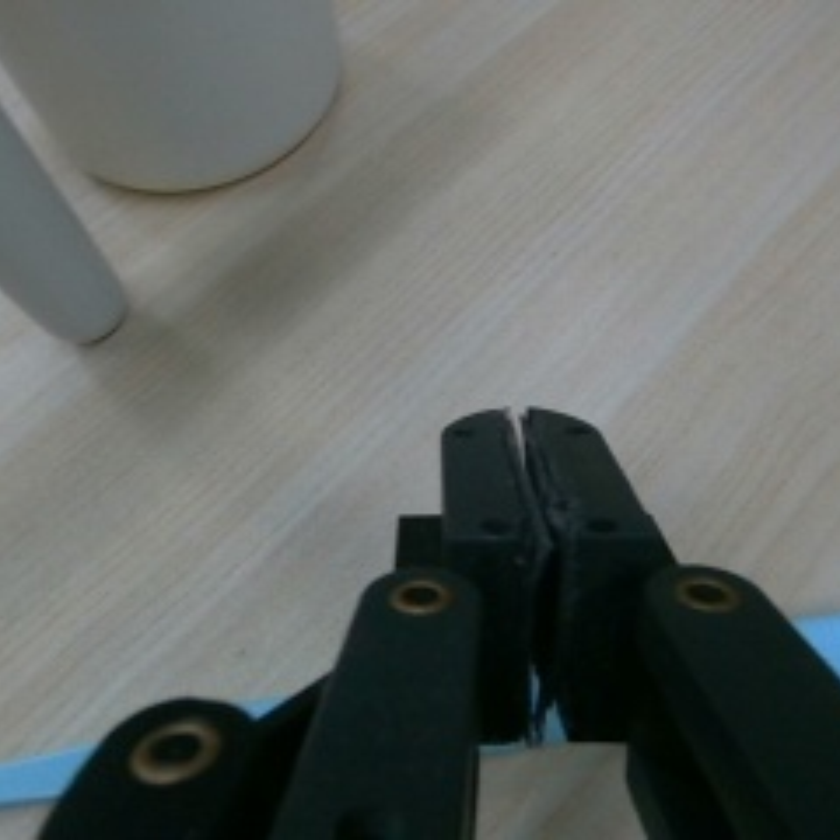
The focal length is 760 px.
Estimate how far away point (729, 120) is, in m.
0.17
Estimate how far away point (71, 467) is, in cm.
14.2
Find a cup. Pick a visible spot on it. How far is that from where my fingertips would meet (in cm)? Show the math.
Where the fingertips would meet: at (520, 470), depth ≈ 11.4 cm
Cup: at (180, 89), depth ≈ 14.0 cm
Forward = object depth - fingertip depth = 14.0 - 11.4 = 2.6 cm
Right of the fingertips ≈ -6.0 cm
Down from the fingertips ≈ -6.9 cm
Straight-line distance = sqrt(forward^2 + right^2 + down^2) = sqrt(2.6^2 + (-6.0)^2 + (-6.9)^2) = 9.5 cm
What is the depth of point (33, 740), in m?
0.12
